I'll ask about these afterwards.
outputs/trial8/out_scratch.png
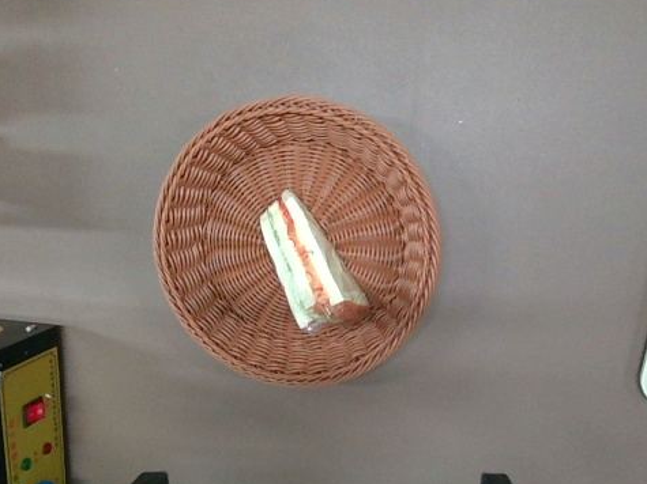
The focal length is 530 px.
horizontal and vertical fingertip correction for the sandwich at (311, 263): 3.9 centimetres to the left, 4.3 centimetres up
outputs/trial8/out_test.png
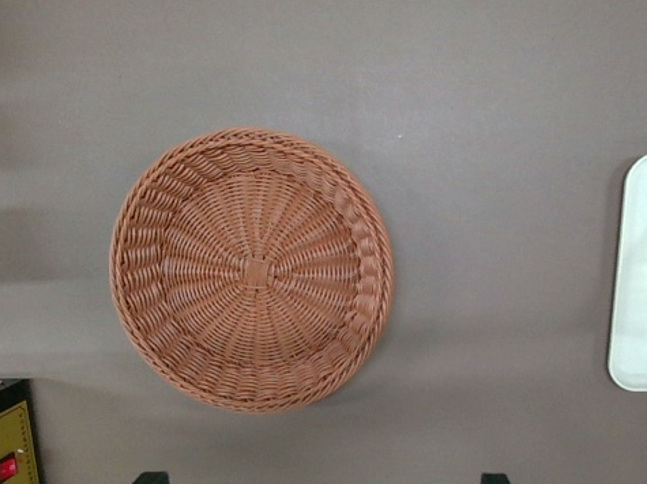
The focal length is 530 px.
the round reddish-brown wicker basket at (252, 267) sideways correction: 11.2 centimetres to the left
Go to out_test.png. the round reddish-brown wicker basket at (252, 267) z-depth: 57.7 centimetres
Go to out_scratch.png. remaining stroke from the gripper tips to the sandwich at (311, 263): 34.0 centimetres
